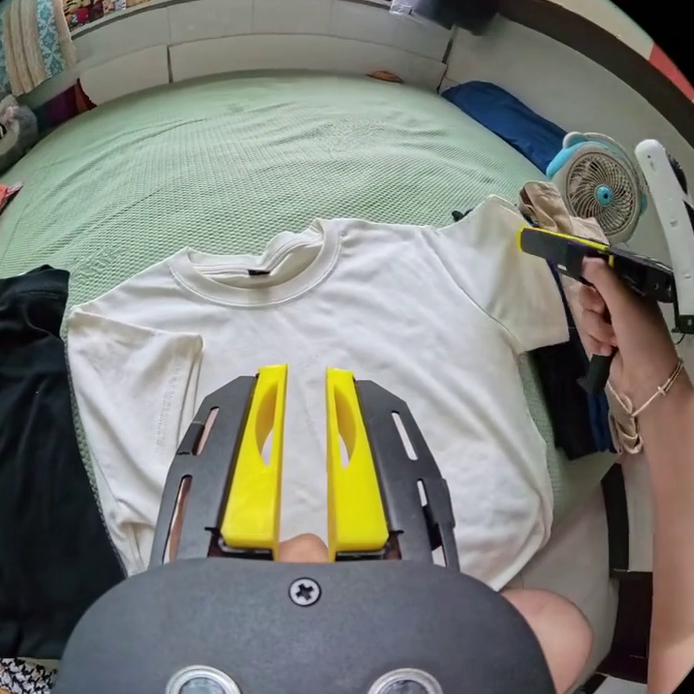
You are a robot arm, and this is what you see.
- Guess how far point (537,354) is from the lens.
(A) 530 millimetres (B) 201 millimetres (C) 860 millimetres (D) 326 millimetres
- (D)
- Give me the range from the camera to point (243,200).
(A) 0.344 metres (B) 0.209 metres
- (A)
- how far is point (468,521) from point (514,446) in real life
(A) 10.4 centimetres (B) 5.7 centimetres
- (A)
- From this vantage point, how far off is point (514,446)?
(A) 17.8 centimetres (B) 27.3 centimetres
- (B)
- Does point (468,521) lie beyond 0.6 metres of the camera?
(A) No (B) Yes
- (A)
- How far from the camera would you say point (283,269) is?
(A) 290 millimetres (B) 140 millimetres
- (A)
